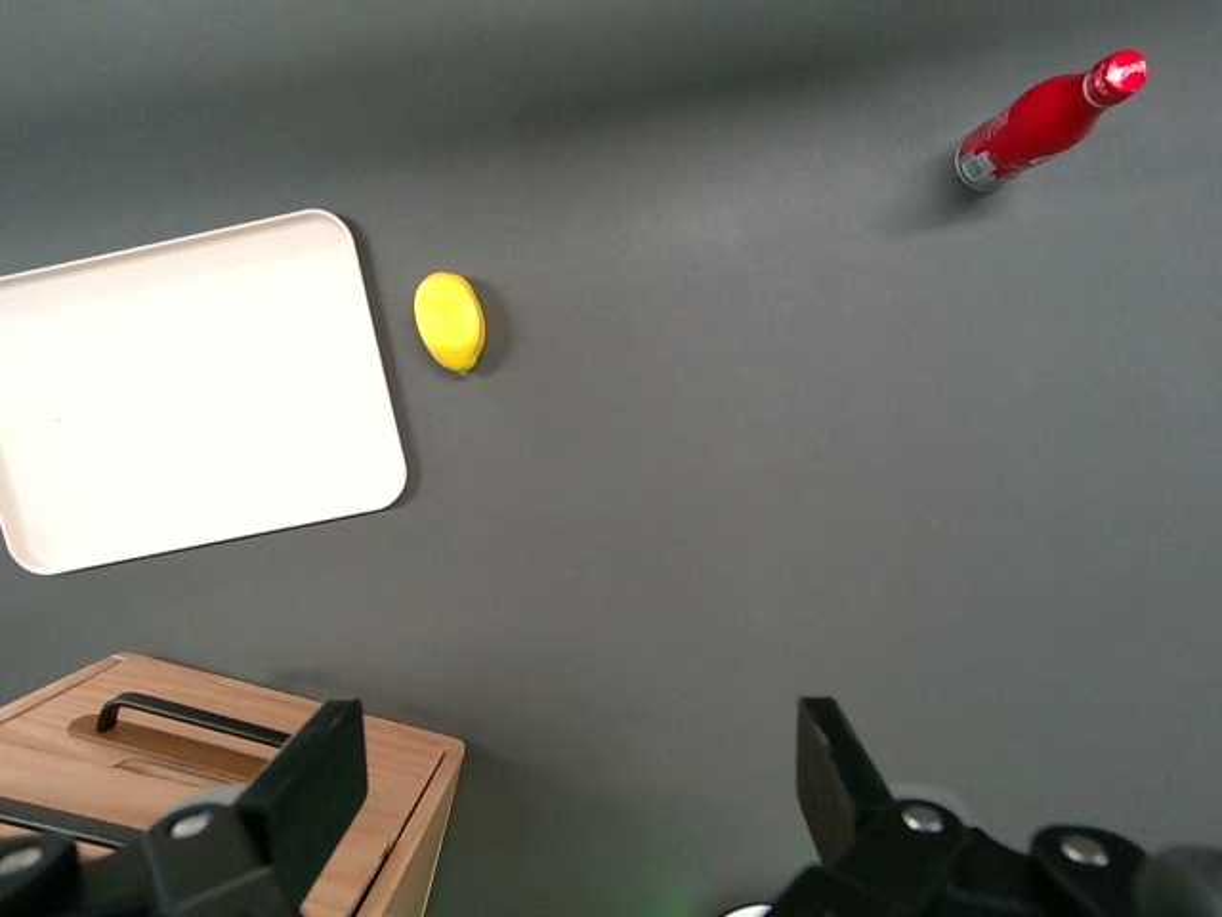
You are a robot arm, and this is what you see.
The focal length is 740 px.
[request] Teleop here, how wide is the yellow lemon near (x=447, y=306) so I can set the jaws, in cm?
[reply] 5.3 cm
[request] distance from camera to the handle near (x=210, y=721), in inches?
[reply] 22.1 in
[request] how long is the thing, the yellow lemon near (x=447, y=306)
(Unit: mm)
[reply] 85 mm
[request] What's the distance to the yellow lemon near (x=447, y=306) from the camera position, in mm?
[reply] 613 mm
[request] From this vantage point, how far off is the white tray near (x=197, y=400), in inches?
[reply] 26.0 in
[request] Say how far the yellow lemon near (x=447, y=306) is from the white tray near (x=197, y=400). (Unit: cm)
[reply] 25.5 cm
